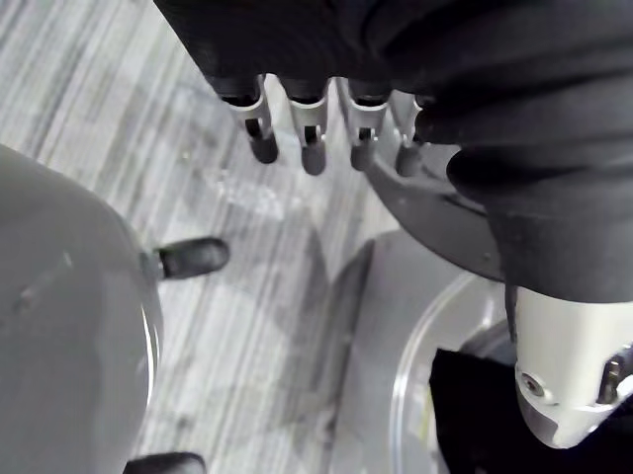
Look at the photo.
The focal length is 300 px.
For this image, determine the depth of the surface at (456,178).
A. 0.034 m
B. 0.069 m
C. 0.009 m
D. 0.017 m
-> B
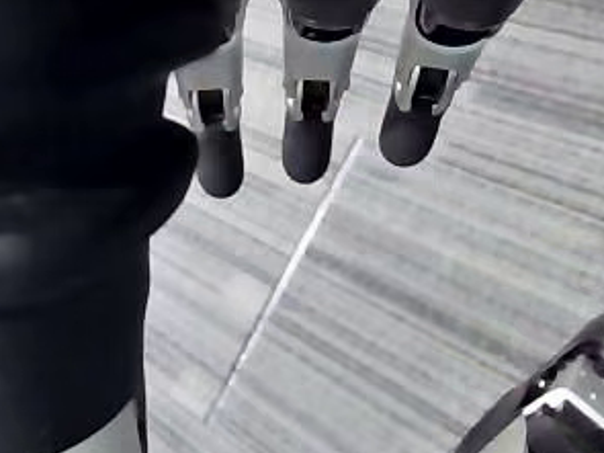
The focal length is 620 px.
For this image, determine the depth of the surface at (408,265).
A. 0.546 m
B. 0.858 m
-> A
